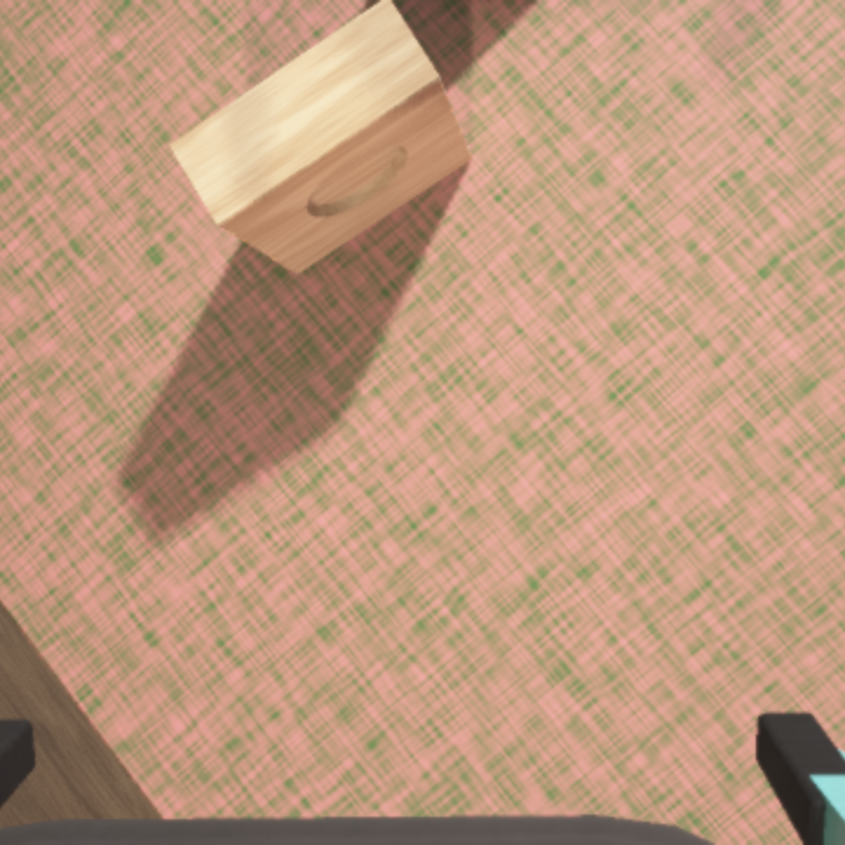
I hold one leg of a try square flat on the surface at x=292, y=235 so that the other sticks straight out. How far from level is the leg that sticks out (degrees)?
0
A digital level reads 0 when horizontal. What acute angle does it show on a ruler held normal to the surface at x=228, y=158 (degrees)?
90
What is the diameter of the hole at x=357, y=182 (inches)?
1.2
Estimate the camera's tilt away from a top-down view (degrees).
10
